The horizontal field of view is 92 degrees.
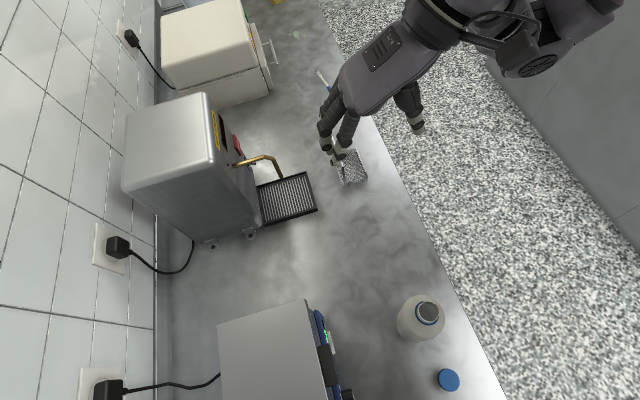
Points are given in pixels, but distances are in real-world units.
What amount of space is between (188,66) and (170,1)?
782 mm

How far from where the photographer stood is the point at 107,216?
62.5 centimetres

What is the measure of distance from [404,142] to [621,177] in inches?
41.05

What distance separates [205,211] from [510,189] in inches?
65.69

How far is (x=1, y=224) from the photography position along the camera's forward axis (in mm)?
417

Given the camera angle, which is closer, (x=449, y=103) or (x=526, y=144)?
(x=526, y=144)

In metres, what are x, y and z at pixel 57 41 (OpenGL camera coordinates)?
(-0.540, 0.326, -0.635)

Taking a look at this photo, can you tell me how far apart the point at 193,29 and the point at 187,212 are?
603 mm

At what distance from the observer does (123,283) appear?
61.2 centimetres

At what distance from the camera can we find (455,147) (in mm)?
1884

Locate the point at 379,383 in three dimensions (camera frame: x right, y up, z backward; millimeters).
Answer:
(117, -361, -608)

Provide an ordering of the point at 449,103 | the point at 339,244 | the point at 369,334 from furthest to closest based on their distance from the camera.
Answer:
1. the point at 449,103
2. the point at 339,244
3. the point at 369,334

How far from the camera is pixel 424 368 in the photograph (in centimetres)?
60.9

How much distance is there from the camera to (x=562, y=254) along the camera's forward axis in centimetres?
151.5

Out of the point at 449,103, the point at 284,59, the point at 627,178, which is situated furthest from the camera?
the point at 449,103

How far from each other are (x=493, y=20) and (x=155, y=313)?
80.2 centimetres

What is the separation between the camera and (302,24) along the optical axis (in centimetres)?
118.6

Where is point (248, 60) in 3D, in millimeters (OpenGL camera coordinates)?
(-210, 409, -907)

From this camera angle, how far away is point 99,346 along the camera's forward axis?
20.16 inches

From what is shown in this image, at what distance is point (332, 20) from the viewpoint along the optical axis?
264.3 cm

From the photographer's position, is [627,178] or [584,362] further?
[627,178]

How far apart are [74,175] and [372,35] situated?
2.455 meters

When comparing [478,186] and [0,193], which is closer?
[0,193]
